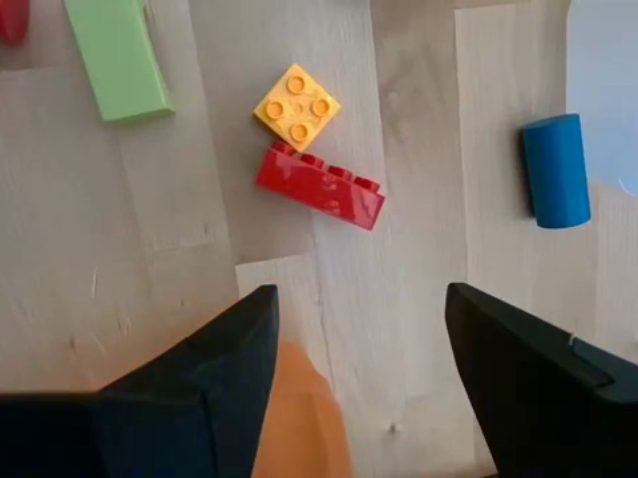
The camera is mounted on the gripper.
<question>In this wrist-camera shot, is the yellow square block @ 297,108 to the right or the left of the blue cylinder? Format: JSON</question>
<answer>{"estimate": "left"}</answer>
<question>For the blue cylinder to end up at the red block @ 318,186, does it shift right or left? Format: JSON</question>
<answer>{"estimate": "left"}</answer>
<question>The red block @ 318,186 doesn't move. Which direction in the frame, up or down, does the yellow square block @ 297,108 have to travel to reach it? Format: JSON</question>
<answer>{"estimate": "down"}</answer>
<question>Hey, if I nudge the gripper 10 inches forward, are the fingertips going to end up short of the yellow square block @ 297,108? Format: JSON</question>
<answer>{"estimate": false}</answer>
